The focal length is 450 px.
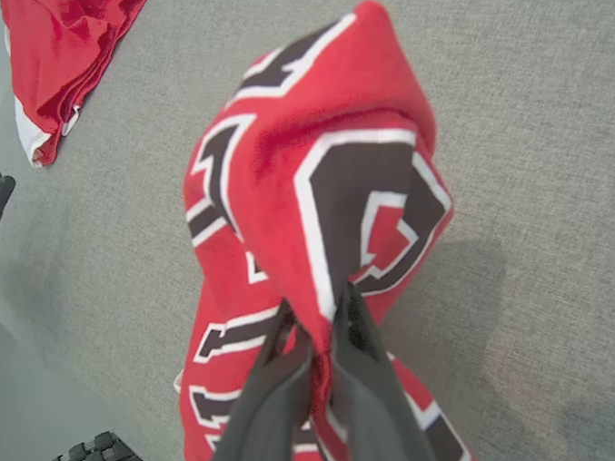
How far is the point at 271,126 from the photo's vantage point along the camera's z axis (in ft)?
0.287

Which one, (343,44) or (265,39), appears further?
(265,39)

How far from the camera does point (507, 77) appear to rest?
0.741ft

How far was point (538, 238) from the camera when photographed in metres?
0.197

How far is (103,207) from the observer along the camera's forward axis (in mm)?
339

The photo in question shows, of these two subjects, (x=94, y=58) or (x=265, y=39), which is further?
(x=94, y=58)

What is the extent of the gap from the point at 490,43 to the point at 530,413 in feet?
0.594

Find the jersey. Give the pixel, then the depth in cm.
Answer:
(313, 204), 8.6 cm

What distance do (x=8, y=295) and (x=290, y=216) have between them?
0.401 metres

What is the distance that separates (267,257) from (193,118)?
0.832 ft

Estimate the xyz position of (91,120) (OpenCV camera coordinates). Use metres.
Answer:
(-0.180, -0.092, 0.377)

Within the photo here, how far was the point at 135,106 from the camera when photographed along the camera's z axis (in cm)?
35.1

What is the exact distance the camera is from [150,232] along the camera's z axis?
0.308m

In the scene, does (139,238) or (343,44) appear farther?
(139,238)

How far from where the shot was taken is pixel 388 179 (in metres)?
0.098

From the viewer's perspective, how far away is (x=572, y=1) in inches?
8.87

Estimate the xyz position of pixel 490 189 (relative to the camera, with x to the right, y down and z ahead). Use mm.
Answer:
(86, -19, 212)

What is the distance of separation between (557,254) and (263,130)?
0.159m
